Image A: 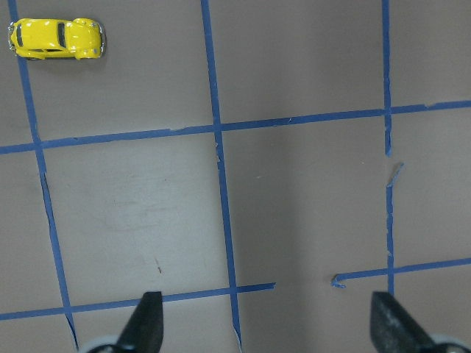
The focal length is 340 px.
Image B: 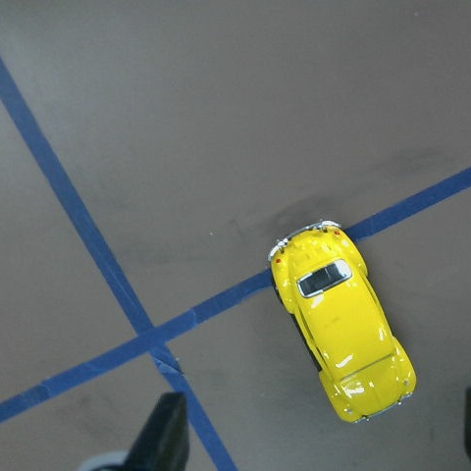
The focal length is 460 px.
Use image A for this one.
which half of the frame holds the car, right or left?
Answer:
Left
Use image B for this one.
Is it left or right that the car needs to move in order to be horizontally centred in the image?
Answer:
Left
